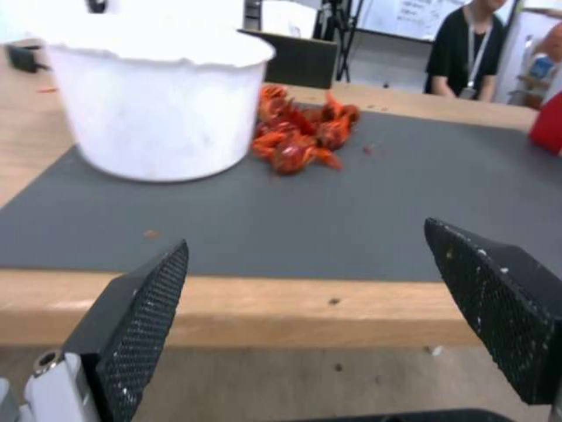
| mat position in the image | (351, 200) |
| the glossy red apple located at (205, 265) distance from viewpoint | Not in this picture |
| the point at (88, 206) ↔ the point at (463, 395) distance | 1300 millimeters |
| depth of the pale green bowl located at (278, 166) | Not in view |
